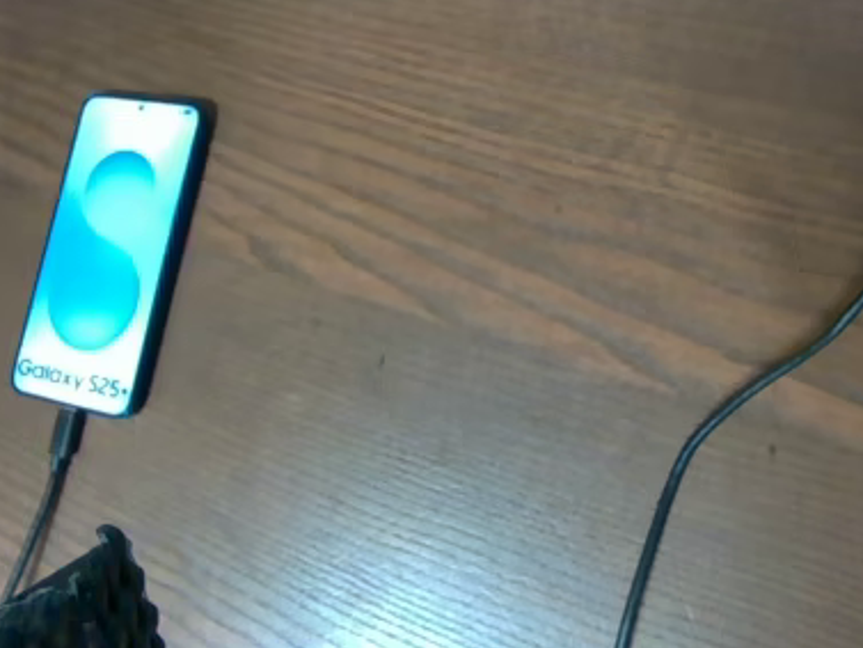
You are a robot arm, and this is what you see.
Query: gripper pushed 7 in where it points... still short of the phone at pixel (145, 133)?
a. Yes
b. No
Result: a.
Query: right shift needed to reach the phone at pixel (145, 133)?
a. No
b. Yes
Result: a.
